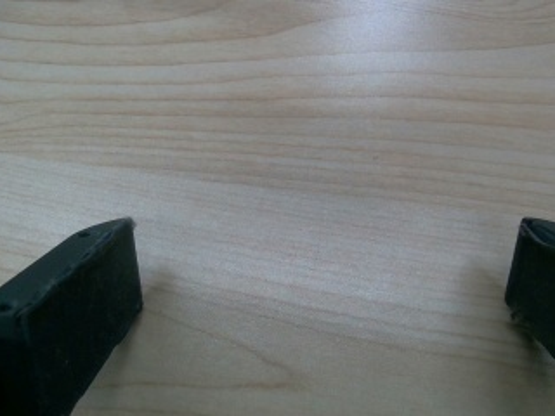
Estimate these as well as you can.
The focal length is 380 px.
Point (484, 59) is how far from the camera?
That's 5.2 in.

Depth order question: does point (247, 146) come after point (472, 267) going away from the camera?
yes

Find the depth of point (191, 71).
I'd estimate 5.3 in.

How far into the scene is point (344, 144), counting from the camera?
Depth: 4.6 in.

How far away does point (170, 113) sit from the point where this was shot?
Close to 5.0 in.

the depth at point (439, 266)?
Approximately 3.9 in.

How far do you reckon point (484, 59) is from point (191, 71)?
approx 4.1 in

